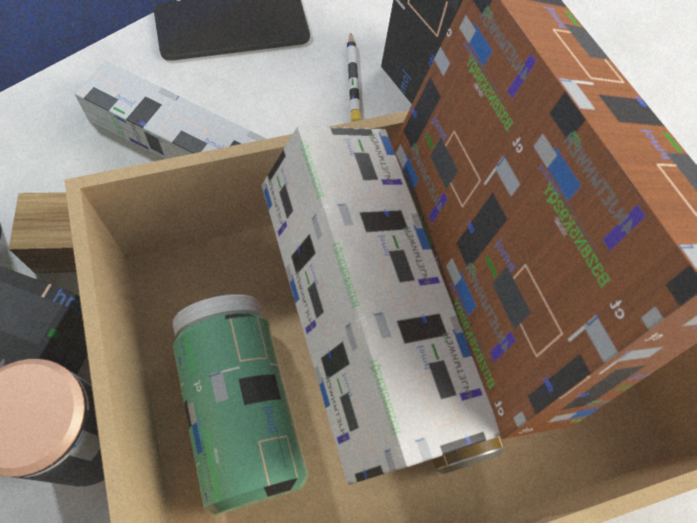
Query: More than 80 cm between the camera and the cube @ <43, 233>? Answer in JSON.
Result: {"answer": false}
Query: does the box @ <155, 115> sit further than 30 cm away from the lens
Answer in JSON.
Result: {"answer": true}
Query: what is distance of the phone @ <227, 26> to the camera
(Unit: centimeters) Answer in JSON.
Result: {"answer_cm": 61}
